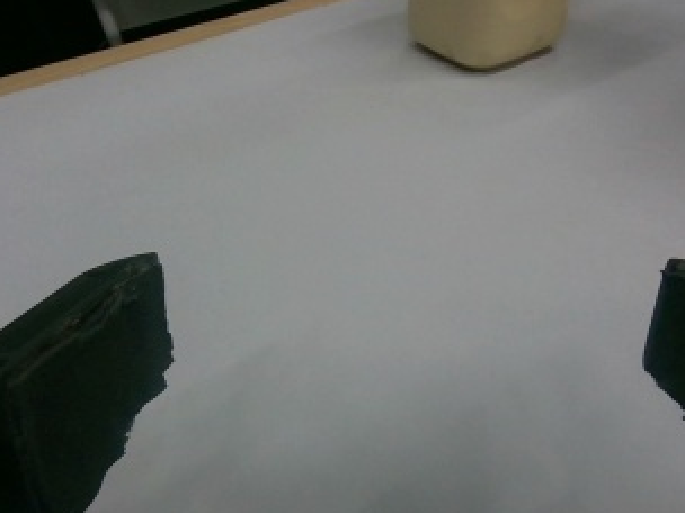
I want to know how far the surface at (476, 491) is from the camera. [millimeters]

About 129 millimeters.

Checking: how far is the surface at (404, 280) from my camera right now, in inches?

About 7.3 inches.

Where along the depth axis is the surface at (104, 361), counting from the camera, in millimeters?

About 71 millimeters.

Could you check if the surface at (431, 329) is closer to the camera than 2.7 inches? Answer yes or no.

No.

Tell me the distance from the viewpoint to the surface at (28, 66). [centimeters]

About 140.6 centimeters.

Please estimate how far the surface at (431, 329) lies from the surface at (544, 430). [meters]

About 0.047 meters.

